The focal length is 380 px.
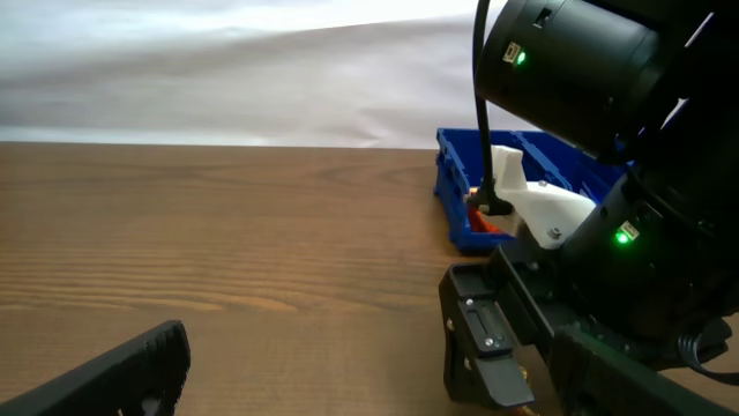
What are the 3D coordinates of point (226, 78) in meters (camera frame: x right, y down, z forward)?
(-0.198, -0.193, 0.548)

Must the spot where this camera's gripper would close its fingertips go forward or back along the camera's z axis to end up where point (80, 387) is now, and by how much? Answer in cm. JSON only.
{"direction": "back", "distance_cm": 3.0}

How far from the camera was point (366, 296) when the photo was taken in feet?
1.091

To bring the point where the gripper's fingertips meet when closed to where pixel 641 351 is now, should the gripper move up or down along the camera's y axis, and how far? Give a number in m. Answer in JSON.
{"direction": "down", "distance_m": 0.026}

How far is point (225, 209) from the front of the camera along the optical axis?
1.456 ft

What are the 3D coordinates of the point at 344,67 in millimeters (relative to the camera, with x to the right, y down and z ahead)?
(-24, -203, 537)

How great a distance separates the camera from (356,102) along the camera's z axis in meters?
0.562

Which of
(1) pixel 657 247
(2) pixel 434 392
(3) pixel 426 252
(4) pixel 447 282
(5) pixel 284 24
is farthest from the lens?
(5) pixel 284 24

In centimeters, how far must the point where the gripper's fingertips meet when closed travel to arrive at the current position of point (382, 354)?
20.1

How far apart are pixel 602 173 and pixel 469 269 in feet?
1.086

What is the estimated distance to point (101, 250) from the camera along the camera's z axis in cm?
37.4

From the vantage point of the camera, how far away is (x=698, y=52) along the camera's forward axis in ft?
0.384

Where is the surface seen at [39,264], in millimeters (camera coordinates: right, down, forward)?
(-308, 53, 355)

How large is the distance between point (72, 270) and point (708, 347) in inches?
18.37

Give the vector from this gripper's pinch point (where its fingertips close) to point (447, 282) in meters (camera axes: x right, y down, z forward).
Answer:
(0.045, 0.003, 0.101)

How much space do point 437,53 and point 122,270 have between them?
0.466 metres

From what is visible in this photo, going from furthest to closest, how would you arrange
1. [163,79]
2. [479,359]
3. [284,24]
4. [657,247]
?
[163,79] > [284,24] > [479,359] > [657,247]

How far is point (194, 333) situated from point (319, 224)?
17.4 centimetres

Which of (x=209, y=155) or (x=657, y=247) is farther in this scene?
(x=209, y=155)

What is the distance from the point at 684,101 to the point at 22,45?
738 millimetres

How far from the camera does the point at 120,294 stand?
0.325 metres

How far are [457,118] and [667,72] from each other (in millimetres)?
468

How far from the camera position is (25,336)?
0.286m

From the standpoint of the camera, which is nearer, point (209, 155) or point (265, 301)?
point (265, 301)

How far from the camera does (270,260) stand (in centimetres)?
37.0

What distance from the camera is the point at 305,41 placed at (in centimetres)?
52.0
